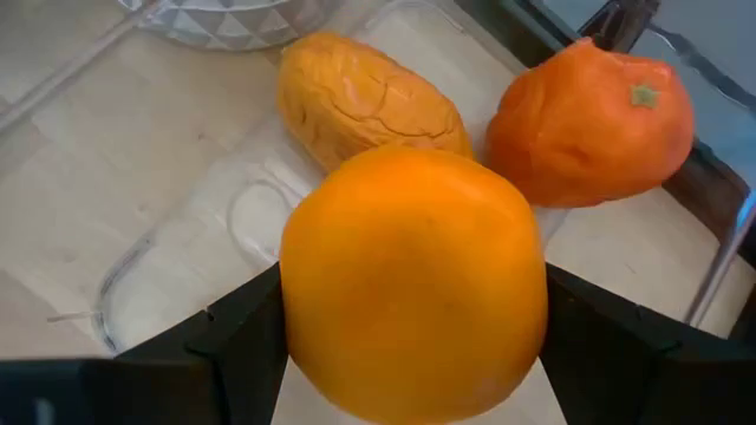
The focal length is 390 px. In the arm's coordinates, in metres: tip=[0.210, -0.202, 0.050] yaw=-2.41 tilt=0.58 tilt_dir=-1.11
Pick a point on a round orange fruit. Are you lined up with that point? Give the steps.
Round orange fruit: pixel (415, 276)
Going straight down, the gripper lands at: (413, 275)
Offset right in the image: about -0.006 m
Offset up in the image: about -0.001 m
Image right, in the arm's axes = (cos(yaw), sin(yaw)) = (cos(-2.41), sin(-2.41)) = (-0.744, -0.668)
Image up, in the arm's axes = (-sin(yaw), cos(yaw)) = (0.668, -0.744)
Move = offset right * image right + offset up * image up = -0.006 * (-0.744, -0.668) + (-0.001) * (0.668, -0.744) = (0.004, 0.005) m
Target = tip + move = (0.210, -0.202) + (0.004, 0.005) = (0.214, -0.197) m
Distance to move = sqrt(0.004^2 + 0.005^2) = 0.006 m
Lined up (within 0.02 m)? 0.006 < 0.02, so yes
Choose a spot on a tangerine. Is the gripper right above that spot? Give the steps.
Tangerine: pixel (594, 118)
Going straight down, the gripper lands at: (413, 275)
Offset right in the image: about 0.065 m
Offset up in the image: about 0.053 m
Image right, in the arm's axes = (cos(yaw), sin(yaw)) = (cos(-2.41), sin(-2.41)) = (-0.744, -0.668)
Image up, in the arm's axes = (-sin(yaw), cos(yaw)) = (0.668, -0.744)
Move = offset right * image right + offset up * image up = 0.065 * (-0.744, -0.668) + 0.053 * (0.668, -0.744) = (-0.013, -0.083) m
Target = tip + move = (0.210, -0.202) + (-0.013, -0.083) = (0.197, -0.285) m
Distance to move = sqrt((-0.013)^2 + (-0.083)^2) = 0.084 m
Lined up (within 0.02 m)? 0.084 >= 0.02, so no
